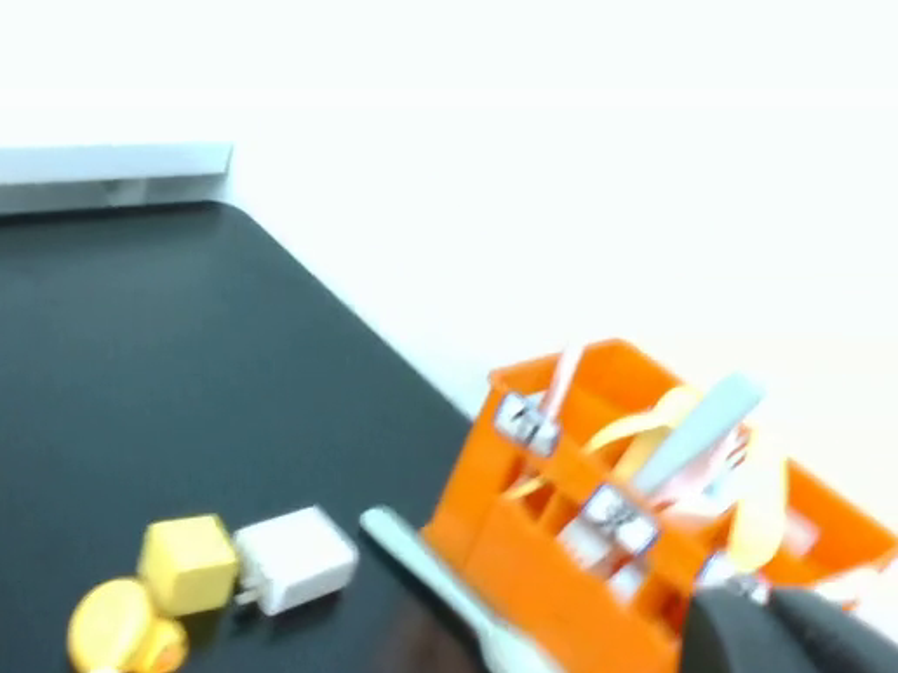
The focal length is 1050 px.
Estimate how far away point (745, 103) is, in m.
0.642
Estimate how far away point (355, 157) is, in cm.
89.3
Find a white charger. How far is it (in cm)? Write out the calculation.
Position in the image: (296, 555)
Opposite edges: (240, 577), (350, 541)
Size in pixels = √((350 - 240)² + (577 - 541)²) = 116 px
Real size ≈ 6.5 cm
Depth = focal length · real size / size in pixels = 1050 · 6.5 / 116 = 58.8 cm
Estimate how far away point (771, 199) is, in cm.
63.5
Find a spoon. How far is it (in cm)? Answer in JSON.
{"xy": [517, 663], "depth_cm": 58.6}
